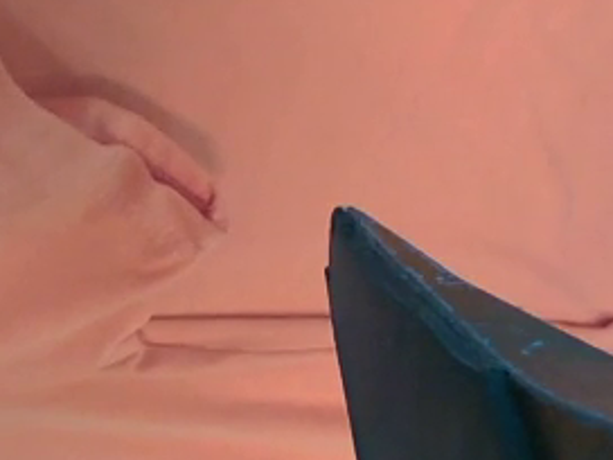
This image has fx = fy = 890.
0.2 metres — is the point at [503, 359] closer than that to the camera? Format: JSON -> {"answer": true}
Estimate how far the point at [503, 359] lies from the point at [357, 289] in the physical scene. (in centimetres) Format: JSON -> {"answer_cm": 4.6}
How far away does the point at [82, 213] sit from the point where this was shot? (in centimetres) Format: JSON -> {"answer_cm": 29.0}
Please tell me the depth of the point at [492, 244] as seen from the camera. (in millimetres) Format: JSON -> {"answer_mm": 424}
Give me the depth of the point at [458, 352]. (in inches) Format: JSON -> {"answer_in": 3.6}
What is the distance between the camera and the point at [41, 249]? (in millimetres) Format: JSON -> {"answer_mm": 289}
